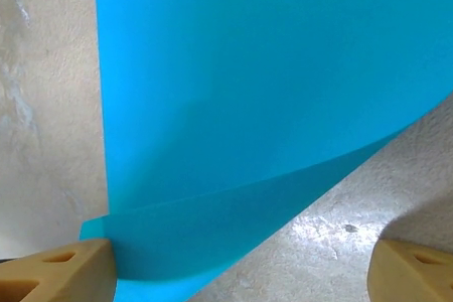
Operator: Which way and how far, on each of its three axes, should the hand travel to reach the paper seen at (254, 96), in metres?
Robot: right by 0.002m, then up by 0.034m, then forward by 0.017m
